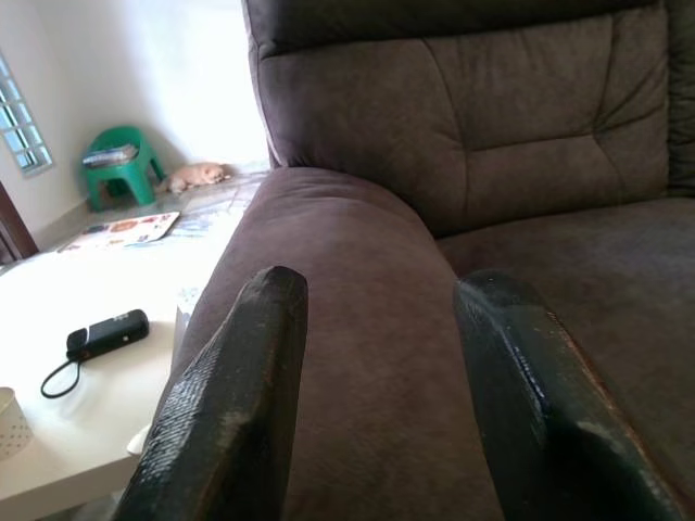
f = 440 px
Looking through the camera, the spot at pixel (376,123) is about 0.67 meters away.
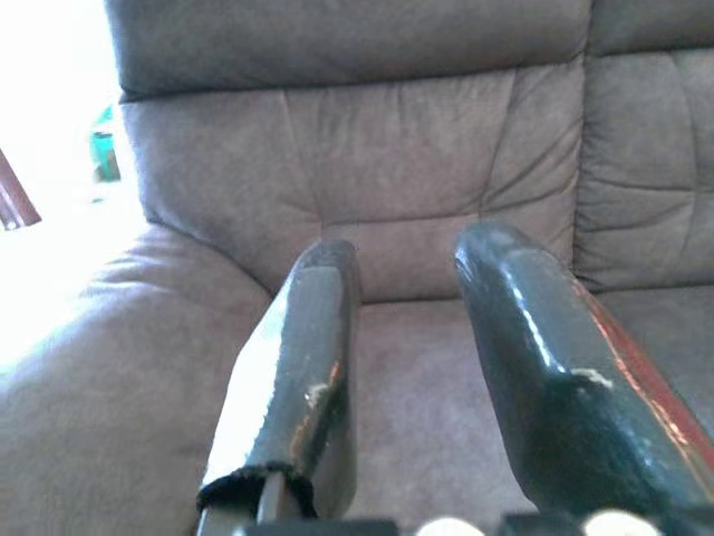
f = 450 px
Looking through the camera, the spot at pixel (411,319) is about 0.61 meters away.
